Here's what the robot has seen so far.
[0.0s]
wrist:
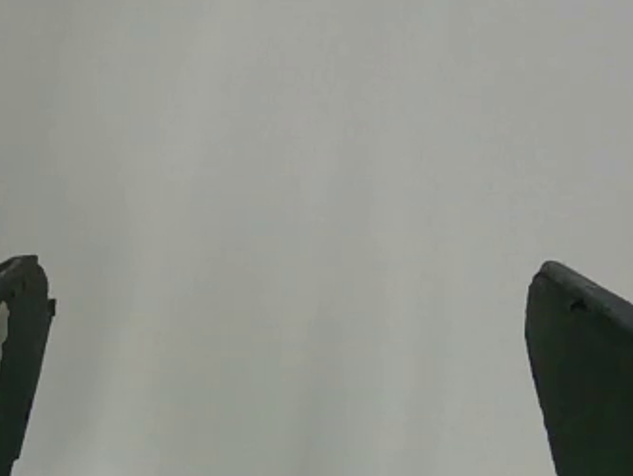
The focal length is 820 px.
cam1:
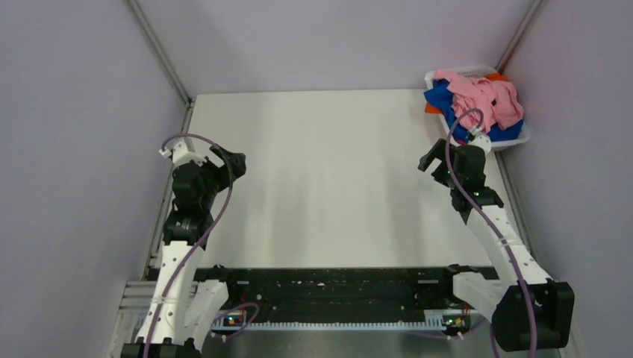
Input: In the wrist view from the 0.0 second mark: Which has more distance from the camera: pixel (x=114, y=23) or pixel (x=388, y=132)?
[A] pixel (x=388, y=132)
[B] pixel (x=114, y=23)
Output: [A] pixel (x=388, y=132)
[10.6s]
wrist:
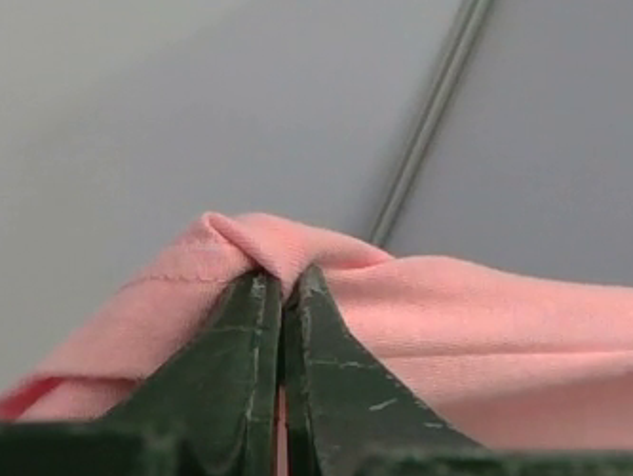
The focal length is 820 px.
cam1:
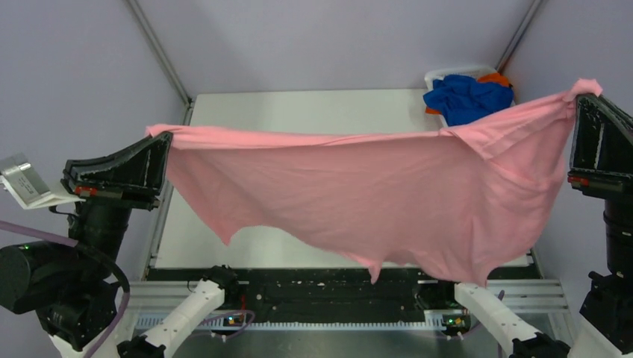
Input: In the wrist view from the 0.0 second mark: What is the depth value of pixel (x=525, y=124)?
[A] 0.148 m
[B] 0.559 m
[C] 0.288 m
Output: [B] 0.559 m
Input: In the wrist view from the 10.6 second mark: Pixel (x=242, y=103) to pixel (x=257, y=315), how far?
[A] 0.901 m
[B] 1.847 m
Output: [A] 0.901 m
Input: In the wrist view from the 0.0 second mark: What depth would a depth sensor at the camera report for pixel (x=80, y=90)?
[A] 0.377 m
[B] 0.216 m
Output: [A] 0.377 m
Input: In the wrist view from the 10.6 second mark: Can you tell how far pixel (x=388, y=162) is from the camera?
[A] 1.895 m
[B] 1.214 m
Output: [B] 1.214 m
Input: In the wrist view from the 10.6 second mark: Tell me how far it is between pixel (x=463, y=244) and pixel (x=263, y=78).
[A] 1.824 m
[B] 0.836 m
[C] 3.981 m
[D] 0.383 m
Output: [D] 0.383 m
